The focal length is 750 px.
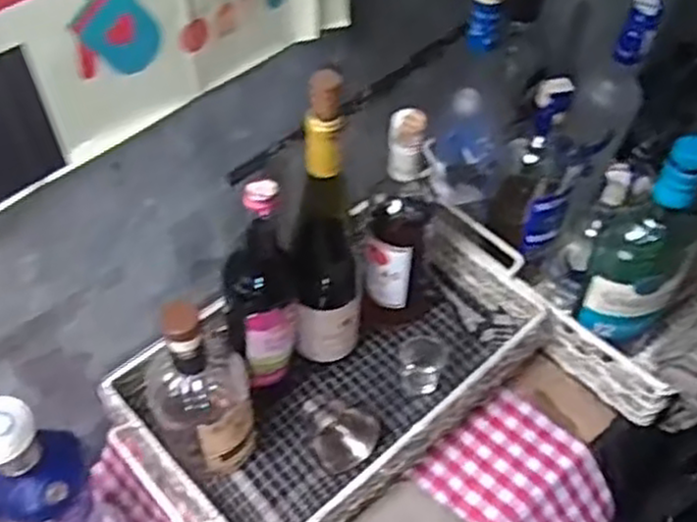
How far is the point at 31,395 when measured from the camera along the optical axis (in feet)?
2.240

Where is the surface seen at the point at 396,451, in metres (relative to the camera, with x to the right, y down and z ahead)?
(0.045, 0.180, 0.695)

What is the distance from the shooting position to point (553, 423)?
30.91 inches

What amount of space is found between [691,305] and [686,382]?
20.5 centimetres

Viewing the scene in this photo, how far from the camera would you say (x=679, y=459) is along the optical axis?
1056mm

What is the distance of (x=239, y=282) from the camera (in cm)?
66.0

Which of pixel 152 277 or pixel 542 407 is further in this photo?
pixel 542 407

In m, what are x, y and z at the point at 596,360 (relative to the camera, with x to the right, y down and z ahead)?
(0.261, 0.106, 0.790)

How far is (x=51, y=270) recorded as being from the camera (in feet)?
2.014

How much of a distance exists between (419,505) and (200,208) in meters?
0.358

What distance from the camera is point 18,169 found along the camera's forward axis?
534mm

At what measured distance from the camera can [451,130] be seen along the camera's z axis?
32.00 inches

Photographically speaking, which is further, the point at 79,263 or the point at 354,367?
the point at 354,367

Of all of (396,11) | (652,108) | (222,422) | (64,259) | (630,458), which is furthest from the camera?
(652,108)

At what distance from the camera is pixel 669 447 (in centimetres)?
107.0

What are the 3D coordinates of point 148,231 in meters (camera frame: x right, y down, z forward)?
(-0.177, -0.026, 0.665)

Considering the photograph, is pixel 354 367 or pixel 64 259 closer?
pixel 64 259

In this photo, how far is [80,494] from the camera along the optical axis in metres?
0.629

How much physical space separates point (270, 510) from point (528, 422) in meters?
0.287

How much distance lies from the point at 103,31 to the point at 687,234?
55.9 cm

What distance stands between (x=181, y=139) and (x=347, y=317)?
260 millimetres

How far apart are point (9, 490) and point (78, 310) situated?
16.3 centimetres

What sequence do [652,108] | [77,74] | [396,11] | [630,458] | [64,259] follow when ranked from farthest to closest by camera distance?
[652,108] → [630,458] → [396,11] → [64,259] → [77,74]
